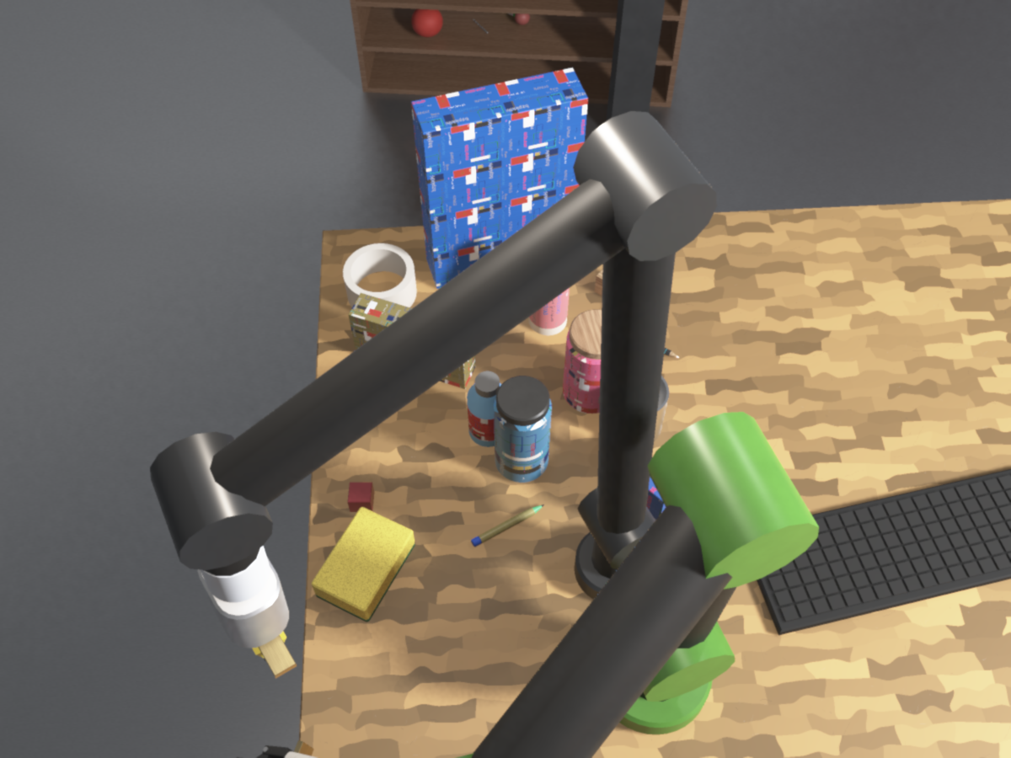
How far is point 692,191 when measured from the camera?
26.57 inches

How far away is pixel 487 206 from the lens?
1400 millimetres

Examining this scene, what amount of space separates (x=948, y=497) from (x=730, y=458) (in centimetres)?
61.2

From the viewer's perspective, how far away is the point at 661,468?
0.854 meters

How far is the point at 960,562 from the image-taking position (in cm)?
126.3

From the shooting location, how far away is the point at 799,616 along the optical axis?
122.7cm

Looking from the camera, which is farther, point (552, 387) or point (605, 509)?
point (552, 387)

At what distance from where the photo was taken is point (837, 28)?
3.031 meters

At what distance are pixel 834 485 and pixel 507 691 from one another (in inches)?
18.95

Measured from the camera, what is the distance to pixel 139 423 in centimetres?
231.2

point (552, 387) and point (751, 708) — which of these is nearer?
point (751, 708)

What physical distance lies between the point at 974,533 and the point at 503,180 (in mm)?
717

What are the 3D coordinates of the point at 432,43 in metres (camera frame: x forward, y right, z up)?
(2.767, -0.188, 0.865)

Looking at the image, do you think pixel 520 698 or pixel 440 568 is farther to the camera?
pixel 440 568

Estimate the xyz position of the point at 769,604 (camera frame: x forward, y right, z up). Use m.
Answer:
(1.236, 0.304, -0.259)

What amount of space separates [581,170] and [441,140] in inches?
23.67

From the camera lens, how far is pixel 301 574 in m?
2.118
